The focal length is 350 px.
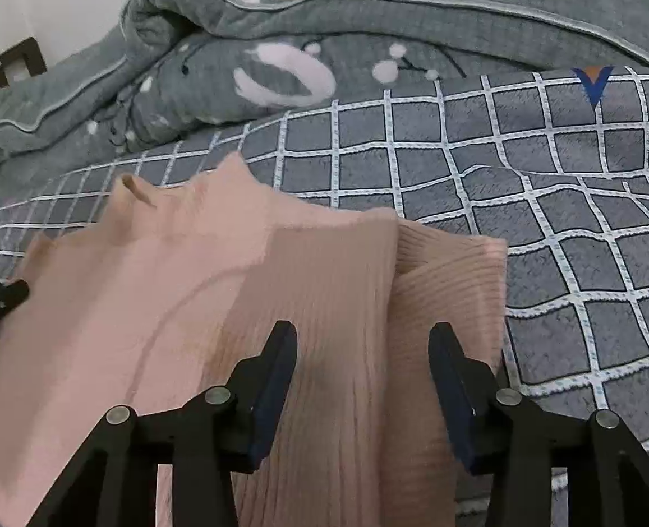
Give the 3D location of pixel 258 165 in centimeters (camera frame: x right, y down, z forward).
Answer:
(-5.1, -7.4, 25.2)

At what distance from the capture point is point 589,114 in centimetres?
18.1

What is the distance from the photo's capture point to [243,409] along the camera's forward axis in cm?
8.0

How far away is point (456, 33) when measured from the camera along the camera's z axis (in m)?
0.222

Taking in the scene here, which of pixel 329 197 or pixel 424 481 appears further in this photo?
pixel 329 197

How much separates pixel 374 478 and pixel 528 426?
0.054 metres

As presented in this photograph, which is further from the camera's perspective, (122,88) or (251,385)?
(122,88)

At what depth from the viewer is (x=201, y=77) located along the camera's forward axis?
28.7 cm

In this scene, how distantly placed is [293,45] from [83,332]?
28.4 centimetres

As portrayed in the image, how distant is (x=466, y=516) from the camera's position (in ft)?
0.288

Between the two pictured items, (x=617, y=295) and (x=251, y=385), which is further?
(x=617, y=295)

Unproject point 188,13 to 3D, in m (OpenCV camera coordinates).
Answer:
(-0.154, -0.258, 0.274)

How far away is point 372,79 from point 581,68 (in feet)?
0.585

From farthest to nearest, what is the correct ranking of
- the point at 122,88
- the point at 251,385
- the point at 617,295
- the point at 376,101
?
the point at 122,88 → the point at 376,101 → the point at 617,295 → the point at 251,385

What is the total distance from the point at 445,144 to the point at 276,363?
0.686 feet

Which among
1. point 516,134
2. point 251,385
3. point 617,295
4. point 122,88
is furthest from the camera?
point 122,88

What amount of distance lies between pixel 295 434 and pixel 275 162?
19.6 cm

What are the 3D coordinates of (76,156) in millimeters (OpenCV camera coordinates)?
(-332, -131, 354)

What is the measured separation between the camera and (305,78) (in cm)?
27.4

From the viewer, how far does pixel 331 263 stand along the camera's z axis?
0.164 meters

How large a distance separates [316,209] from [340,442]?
14.0 centimetres

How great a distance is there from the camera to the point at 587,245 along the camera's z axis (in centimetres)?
14.6

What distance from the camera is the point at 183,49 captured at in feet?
0.977
